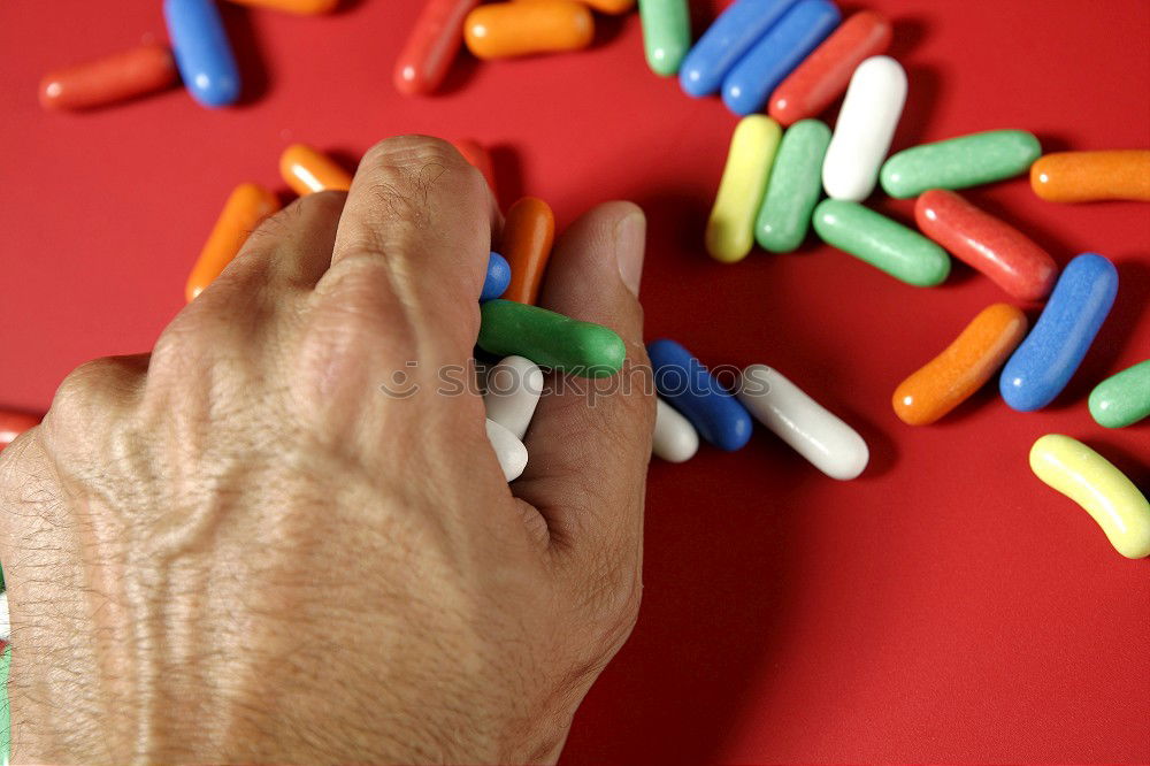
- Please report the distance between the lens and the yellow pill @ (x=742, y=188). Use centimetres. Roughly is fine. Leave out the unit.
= 30
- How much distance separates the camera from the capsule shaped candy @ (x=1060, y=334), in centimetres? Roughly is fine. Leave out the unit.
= 28
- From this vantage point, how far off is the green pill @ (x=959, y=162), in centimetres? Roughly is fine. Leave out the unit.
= 29
